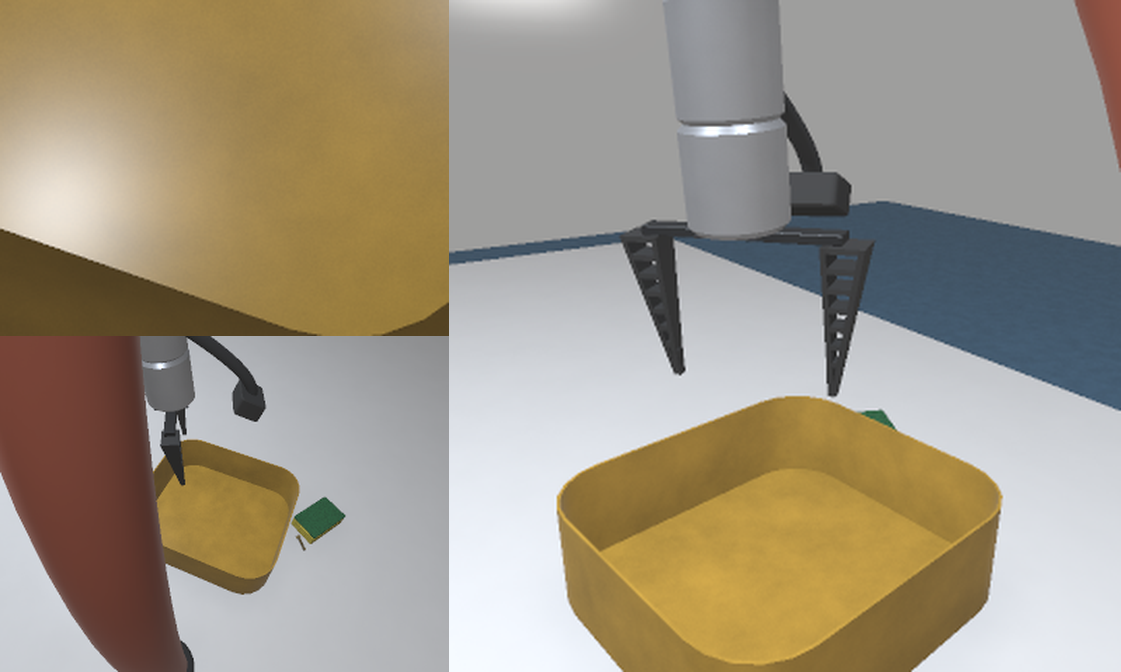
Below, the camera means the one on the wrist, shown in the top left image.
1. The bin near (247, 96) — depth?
About 301 mm.
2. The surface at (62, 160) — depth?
About 312 mm.
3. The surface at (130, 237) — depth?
About 322 mm.
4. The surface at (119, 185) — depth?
About 315 mm.
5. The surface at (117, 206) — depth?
About 318 mm.
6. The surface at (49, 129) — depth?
About 308 mm.
